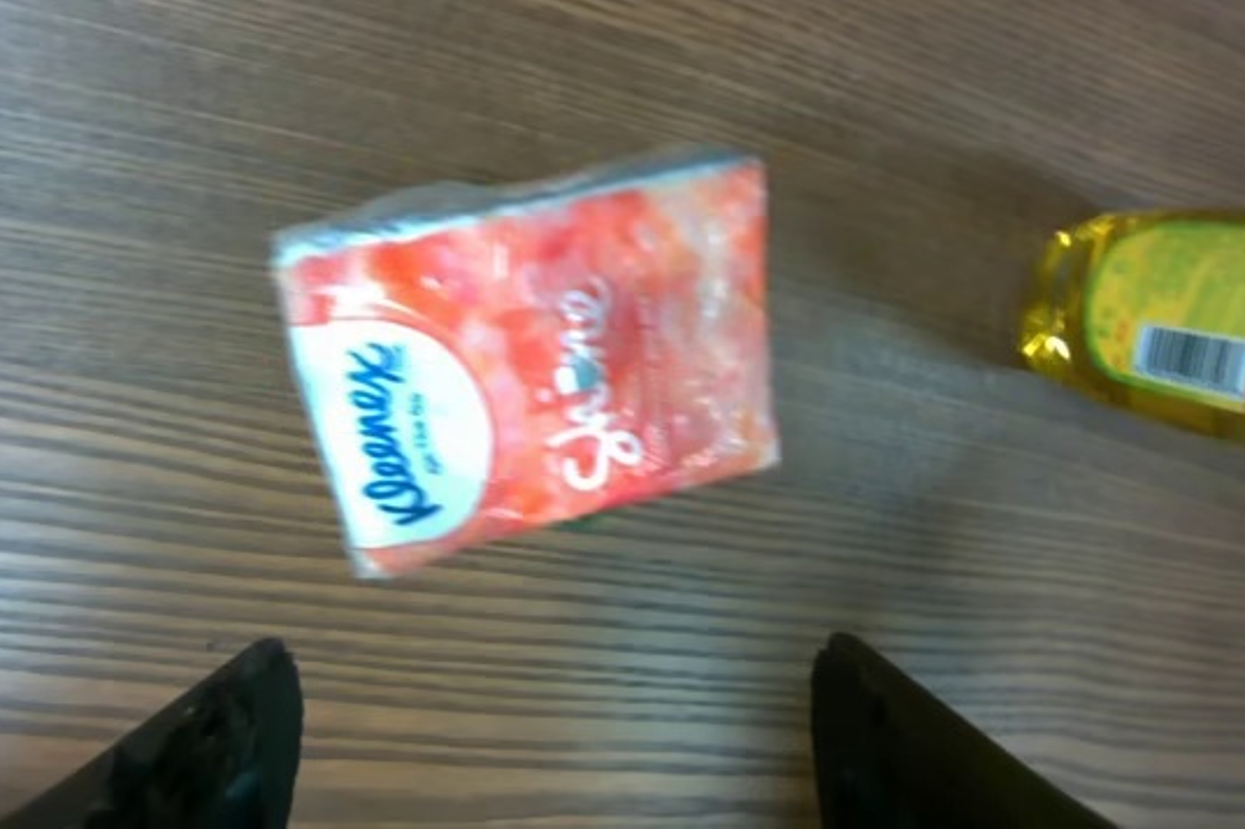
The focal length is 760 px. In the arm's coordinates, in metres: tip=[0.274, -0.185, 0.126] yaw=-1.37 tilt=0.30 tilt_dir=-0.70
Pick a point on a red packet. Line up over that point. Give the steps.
Red packet: pixel (526, 319)
Spot straight below the gripper: (449, 402)
Error right in the image ~ 0.001 m
Error up in the image ~ 0.042 m
Image right, in the arm's axes = (cos(yaw), sin(yaw)) = (cos(-1.37), sin(-1.37)) = (0.199, -0.980)
Image up, in the arm's axes = (-sin(yaw), cos(yaw)) = (0.980, 0.199)
Move = error right * image right + error up * image up = 0.001 * (0.199, -0.980) + 0.042 * (0.980, 0.199) = (0.041, 0.007) m
Target = tip + move = (0.274, -0.185) + (0.041, 0.007) = (0.315, -0.178) m
Length of the move = sqrt(0.041**2 + 0.007**2) = 0.042 m
Lined up before the move (within 0.02 m)? 0.042 >= 0.02, so no
